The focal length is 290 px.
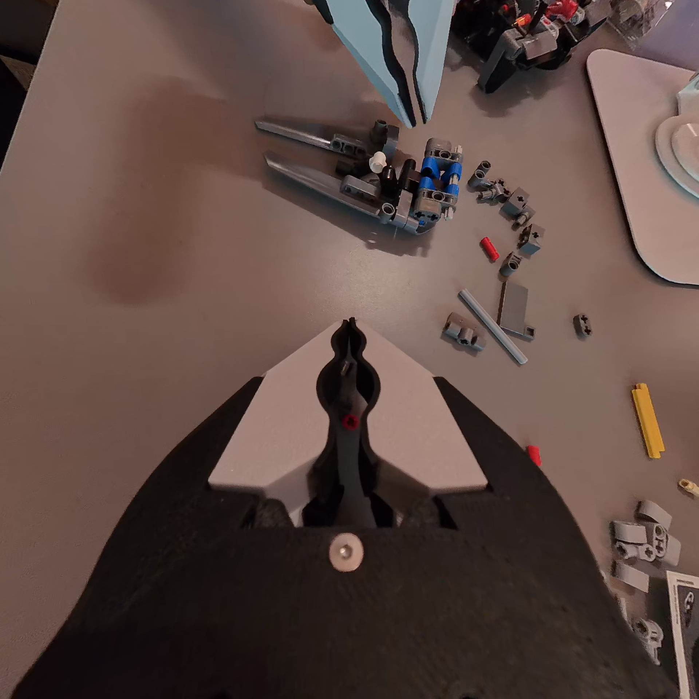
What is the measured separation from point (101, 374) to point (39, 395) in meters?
0.024

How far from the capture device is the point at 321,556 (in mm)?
49

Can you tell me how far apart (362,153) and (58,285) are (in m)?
0.178

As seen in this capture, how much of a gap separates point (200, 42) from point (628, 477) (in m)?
0.371

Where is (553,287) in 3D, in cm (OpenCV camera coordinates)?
(13.4, -4.1, 19.2)

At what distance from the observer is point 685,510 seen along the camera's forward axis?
16.8cm

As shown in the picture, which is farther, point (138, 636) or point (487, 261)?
point (487, 261)

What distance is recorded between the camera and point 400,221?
0.534ft

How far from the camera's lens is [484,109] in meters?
0.221

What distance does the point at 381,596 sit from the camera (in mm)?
44

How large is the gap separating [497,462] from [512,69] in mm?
272

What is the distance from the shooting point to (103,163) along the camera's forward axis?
0.157m

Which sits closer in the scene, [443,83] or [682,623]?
[682,623]

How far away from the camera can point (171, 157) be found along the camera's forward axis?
16.6 cm

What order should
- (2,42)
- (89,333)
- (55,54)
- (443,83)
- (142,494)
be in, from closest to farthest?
1. (142,494)
2. (89,333)
3. (55,54)
4. (443,83)
5. (2,42)

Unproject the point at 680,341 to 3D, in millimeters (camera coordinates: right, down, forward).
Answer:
(224, -6, 199)

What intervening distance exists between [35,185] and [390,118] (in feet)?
0.682

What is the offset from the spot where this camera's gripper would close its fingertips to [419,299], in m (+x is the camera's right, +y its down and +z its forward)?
(0.041, -0.014, 0.019)

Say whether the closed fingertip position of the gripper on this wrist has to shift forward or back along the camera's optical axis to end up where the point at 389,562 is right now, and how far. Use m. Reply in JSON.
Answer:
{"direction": "back", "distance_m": 0.104}

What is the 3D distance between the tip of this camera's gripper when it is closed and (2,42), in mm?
518

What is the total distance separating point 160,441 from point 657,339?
0.301m

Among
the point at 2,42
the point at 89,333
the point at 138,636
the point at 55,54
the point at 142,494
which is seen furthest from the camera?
the point at 2,42

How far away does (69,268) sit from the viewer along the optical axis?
14.1cm

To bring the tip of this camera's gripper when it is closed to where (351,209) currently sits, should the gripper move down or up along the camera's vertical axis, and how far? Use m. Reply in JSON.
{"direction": "up", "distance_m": 0.070}

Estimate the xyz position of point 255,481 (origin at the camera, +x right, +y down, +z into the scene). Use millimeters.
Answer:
(-21, 29, 64)

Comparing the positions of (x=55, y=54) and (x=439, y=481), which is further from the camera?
(x=55, y=54)

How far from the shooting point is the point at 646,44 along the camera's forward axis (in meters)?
0.284
